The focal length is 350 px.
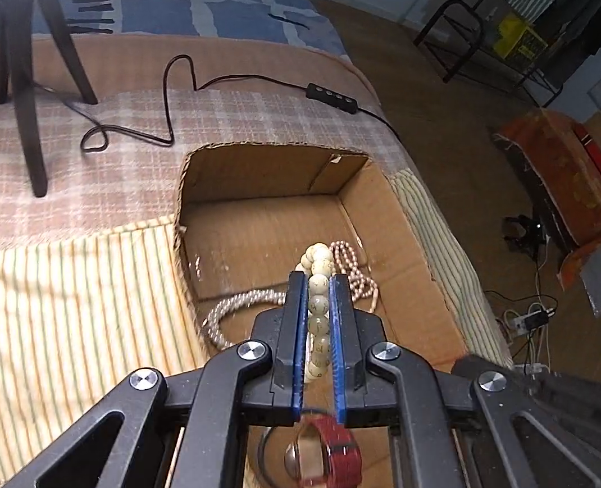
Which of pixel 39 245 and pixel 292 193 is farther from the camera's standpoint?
pixel 292 193

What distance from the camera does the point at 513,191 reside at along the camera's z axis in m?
1.273

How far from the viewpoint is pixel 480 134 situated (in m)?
1.385

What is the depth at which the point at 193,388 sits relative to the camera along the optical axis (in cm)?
7.6

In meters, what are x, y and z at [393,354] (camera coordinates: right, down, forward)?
(0.022, 0.028, 0.081)

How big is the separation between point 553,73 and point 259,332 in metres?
2.691

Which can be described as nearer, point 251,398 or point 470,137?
point 251,398

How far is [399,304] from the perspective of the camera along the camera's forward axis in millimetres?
284

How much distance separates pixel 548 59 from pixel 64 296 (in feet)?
8.840

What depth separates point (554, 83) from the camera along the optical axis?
5.804ft

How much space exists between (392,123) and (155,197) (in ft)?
3.393

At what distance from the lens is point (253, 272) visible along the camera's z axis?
0.851ft

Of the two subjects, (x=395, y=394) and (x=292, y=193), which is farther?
(x=292, y=193)

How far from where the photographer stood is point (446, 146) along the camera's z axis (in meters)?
1.191

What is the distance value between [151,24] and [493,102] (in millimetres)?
1981

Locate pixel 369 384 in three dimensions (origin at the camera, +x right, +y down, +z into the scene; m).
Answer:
(0.016, 0.034, 0.077)

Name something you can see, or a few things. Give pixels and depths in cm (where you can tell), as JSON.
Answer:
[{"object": "open cardboard box", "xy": [259, 172], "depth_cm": 26.5}, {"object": "red-strapped watch", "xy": [335, 464], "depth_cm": 16.2}, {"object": "tripod", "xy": [23, 65]}, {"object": "cream bead bracelet", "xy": [319, 259]}]

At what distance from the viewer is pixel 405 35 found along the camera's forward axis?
1639 mm
